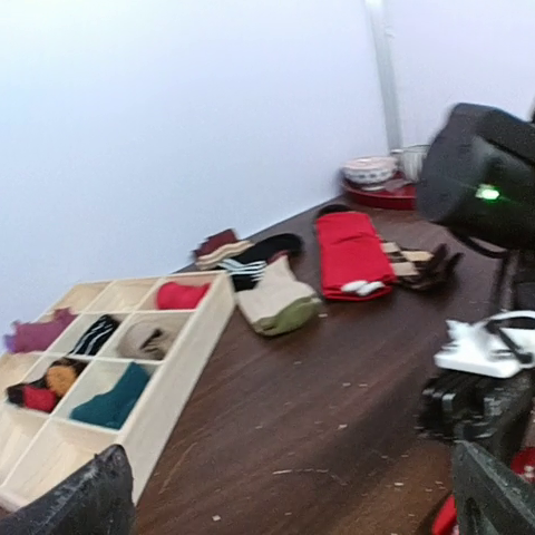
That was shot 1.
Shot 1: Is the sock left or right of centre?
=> right
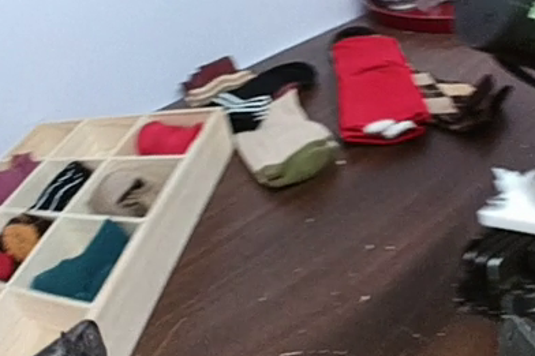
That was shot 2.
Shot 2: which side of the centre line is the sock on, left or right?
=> right
